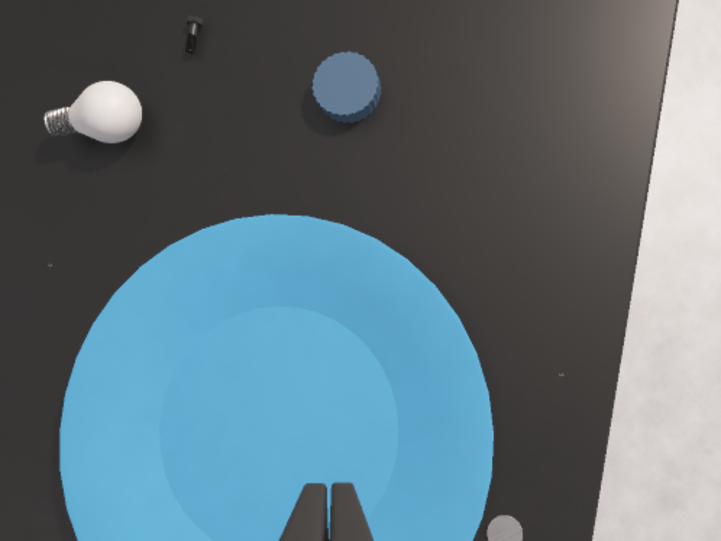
[request] What depth does the camera see the coin seen at 504,534 at? I need it in mm.
[reply] ~372 mm
[request] What's the z-distance of the spot at 359,141 from the camera? I need it in mm.
[reply] ~413 mm
[request] What's the z-distance of the bolt seen at 193,31 from the camera? I need it in mm.
[reply] ~433 mm
